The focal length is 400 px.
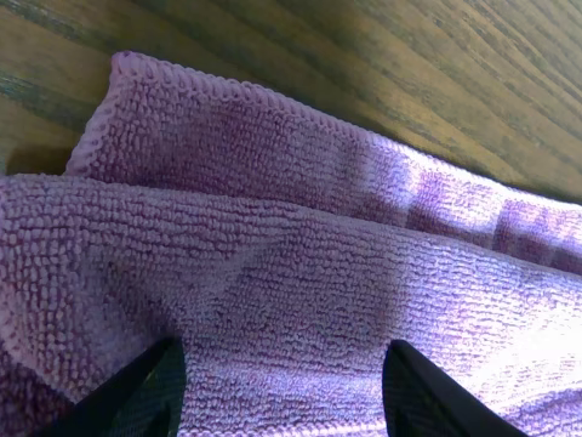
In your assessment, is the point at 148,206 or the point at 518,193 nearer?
the point at 148,206

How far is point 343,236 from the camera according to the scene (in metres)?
0.100

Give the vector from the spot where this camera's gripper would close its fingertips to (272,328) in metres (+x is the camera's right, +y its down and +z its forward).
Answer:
(-0.001, -0.008, -0.001)

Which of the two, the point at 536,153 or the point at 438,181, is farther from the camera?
the point at 536,153

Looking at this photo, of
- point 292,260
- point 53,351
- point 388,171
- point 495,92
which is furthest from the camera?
point 495,92

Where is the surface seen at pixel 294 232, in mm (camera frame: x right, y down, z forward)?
(1, 3, 93)

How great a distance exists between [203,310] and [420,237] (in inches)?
2.53

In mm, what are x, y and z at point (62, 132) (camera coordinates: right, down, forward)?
(-47, -18, 79)

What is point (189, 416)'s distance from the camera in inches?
3.61

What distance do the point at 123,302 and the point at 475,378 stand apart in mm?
122

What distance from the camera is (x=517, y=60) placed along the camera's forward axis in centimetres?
14.8

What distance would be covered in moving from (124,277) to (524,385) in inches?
6.51

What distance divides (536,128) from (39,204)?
0.175 meters

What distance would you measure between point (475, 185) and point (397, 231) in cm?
4.9

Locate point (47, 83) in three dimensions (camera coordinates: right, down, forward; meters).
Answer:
(-0.049, -0.027, 0.077)

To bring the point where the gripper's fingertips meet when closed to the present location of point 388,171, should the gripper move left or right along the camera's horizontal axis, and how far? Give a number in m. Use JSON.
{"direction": "right", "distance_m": 0.032}

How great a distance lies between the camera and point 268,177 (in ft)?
0.316

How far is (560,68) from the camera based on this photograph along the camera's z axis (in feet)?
0.535

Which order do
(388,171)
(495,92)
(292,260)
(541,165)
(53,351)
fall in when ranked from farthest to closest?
(541,165) > (495,92) > (388,171) > (292,260) > (53,351)

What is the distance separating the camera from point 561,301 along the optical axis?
14.7 cm

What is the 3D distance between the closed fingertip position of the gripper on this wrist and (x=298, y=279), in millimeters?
20

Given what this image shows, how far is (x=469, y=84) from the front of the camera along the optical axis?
0.451ft

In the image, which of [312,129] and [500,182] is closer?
[312,129]

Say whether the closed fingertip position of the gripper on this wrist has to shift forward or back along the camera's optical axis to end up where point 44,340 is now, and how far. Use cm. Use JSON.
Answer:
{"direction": "back", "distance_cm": 2.4}

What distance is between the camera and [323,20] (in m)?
0.105

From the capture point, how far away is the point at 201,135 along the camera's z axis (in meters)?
0.086
